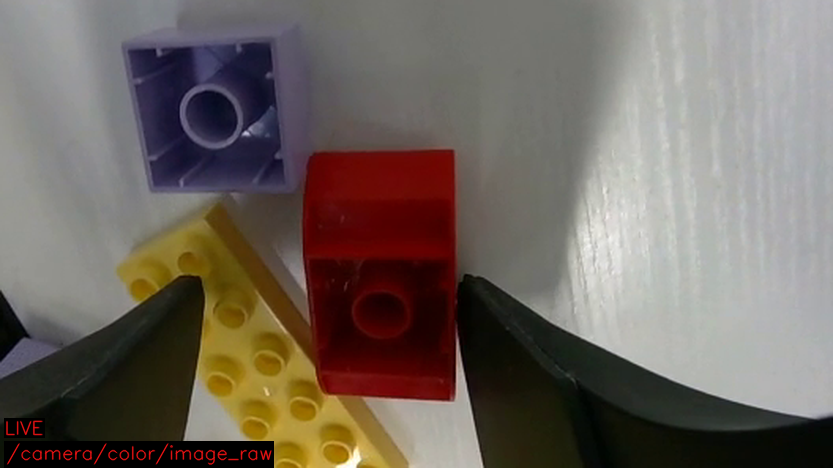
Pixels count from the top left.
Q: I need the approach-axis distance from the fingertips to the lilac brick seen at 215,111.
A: 0.6 inches.
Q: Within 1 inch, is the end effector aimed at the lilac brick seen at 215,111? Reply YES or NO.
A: NO.
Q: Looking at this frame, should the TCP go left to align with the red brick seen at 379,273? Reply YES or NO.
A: NO.
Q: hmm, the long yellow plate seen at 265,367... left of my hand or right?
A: Left.
